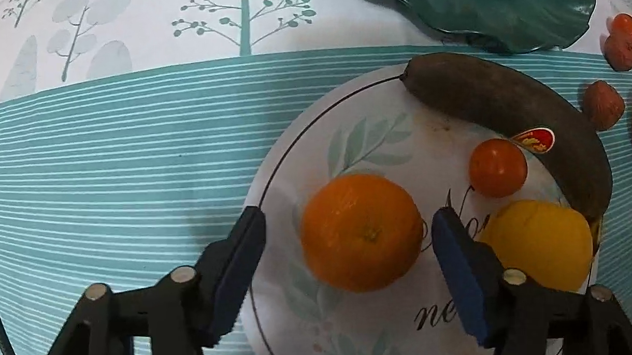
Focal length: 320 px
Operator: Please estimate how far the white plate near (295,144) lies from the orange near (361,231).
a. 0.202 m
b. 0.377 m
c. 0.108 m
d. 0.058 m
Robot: d
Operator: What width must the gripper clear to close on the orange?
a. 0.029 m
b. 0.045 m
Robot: b
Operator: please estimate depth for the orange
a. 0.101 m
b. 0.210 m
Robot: a
